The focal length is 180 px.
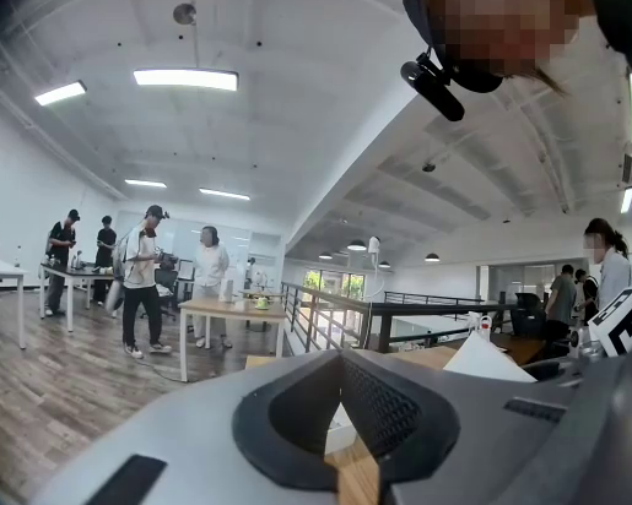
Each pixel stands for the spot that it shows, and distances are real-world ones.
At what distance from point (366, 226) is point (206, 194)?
16.417ft

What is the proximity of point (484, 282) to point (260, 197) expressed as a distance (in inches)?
289.22

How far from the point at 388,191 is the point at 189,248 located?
17.598 feet

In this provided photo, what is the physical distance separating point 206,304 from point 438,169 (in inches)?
175.72

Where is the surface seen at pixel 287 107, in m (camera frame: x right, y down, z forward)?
(-0.496, -2.272, 2.502)

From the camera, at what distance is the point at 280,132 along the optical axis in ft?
10.15

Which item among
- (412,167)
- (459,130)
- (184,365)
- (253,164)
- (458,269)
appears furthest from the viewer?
(458,269)

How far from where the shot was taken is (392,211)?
4.97m

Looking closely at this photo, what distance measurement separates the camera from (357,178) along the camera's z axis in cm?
169.8

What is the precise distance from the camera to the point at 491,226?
13.763 feet

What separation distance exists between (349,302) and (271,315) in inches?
31.48

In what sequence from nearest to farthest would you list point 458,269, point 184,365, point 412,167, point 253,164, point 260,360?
1. point 260,360
2. point 184,365
3. point 412,167
4. point 253,164
5. point 458,269

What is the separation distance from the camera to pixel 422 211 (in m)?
5.01

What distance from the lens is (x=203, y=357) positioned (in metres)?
1.94

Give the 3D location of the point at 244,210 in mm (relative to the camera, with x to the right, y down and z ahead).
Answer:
(-2027, -1200, 5123)

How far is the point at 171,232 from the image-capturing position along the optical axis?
4350mm

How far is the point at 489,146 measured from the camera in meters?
2.09

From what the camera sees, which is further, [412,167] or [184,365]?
[412,167]

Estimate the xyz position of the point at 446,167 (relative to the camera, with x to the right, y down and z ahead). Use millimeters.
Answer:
(2573, -1777, 3011)

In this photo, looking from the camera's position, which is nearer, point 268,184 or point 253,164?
point 253,164

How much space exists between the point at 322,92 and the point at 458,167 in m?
2.90

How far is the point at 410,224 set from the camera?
5.69 metres
